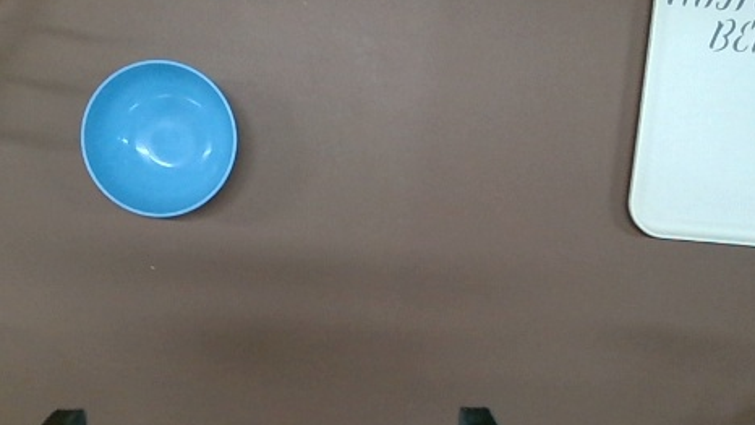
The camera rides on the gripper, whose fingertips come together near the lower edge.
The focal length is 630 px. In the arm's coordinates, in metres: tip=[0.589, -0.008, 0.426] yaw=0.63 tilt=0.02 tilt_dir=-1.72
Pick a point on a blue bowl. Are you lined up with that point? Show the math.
Blue bowl: at (159, 128)
Spot straight below the gripper: (312, 202)
Gap right in the image: about -0.137 m
Gap up in the image: about 0.072 m
Image right, in the arm's axes = (cos(yaw), sin(yaw)) = (cos(0.63), sin(0.63)) = (0.808, 0.589)
Image up, in the arm's axes = (-sin(yaw), cos(yaw)) = (-0.589, 0.808)
Move = gap right * image right + gap up * image up = -0.137 * (0.808, 0.589) + 0.072 * (-0.589, 0.808) = (-0.153, -0.023) m
Goal = tip + move = (0.589, -0.008) + (-0.153, -0.023) = (0.436, -0.031) m
Length of the move = sqrt((-0.153)^2 + (-0.023)^2) = 0.155 m
Lined up (within 0.02 m)? 0.155 >= 0.02, so no
